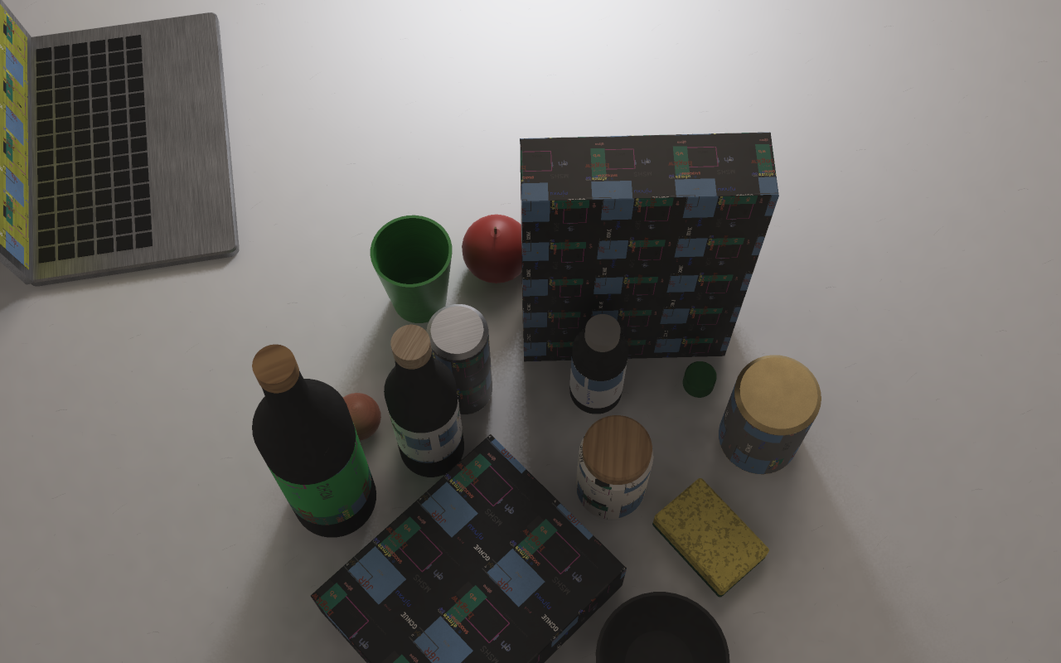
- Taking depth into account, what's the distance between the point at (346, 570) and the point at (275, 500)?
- About 12.8 centimetres.
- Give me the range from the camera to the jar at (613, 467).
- About 104.6 centimetres.
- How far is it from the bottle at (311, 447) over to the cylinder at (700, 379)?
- About 39.6 centimetres.
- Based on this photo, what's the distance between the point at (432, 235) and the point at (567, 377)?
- About 18.5 centimetres.
